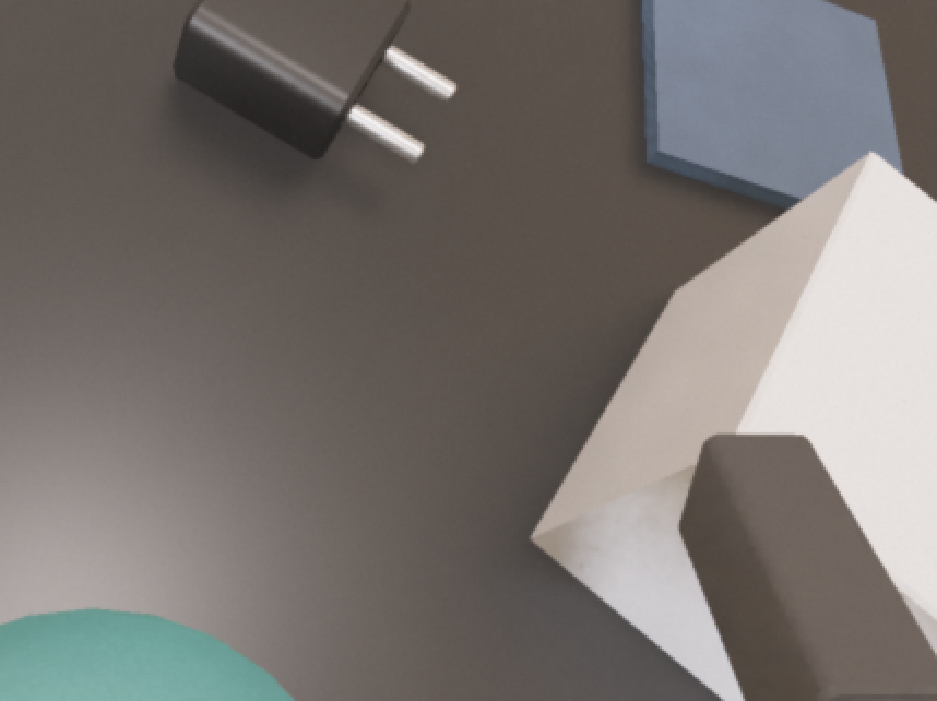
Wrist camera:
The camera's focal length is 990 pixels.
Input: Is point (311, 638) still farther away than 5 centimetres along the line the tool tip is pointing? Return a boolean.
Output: false
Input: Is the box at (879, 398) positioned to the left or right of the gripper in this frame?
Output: right
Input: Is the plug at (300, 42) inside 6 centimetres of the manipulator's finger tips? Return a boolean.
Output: false
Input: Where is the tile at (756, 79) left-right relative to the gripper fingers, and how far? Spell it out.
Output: twelve centimetres to the right
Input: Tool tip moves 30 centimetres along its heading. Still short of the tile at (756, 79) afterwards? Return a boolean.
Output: false
